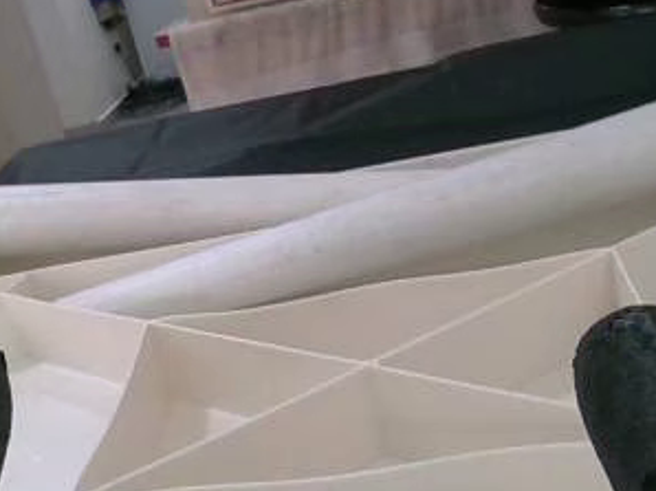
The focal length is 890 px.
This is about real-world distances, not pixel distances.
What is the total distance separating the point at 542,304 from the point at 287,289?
85 mm

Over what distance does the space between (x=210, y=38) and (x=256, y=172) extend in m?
0.66

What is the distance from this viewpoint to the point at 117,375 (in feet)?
1.01

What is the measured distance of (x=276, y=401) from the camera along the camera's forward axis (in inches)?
10.89

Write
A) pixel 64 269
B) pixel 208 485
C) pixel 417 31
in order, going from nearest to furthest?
pixel 208 485, pixel 64 269, pixel 417 31

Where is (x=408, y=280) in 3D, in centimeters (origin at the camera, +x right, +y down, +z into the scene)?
(2.5, 1.1, 29.2)

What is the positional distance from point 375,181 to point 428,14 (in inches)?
33.41

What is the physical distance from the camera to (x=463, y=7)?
111.0cm

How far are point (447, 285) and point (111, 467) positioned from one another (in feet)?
0.39

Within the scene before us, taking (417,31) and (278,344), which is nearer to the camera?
(278,344)

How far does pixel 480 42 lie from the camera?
112.8cm

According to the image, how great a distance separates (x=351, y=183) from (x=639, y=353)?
9.25 inches

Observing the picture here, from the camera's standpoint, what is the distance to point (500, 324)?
0.27 metres

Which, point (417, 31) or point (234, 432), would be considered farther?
point (417, 31)

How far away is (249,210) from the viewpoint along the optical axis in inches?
13.15

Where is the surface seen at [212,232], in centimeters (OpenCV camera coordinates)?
(-4.5, -0.5, 33.9)

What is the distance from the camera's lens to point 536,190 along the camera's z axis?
0.958 feet

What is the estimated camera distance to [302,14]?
3.721 ft

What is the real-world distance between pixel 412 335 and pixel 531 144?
7.4cm

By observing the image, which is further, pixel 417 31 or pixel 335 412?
pixel 417 31

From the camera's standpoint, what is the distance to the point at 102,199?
0.35 metres

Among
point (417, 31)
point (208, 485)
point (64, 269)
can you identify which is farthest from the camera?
point (417, 31)

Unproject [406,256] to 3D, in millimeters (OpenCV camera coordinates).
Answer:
(25, 4, 299)
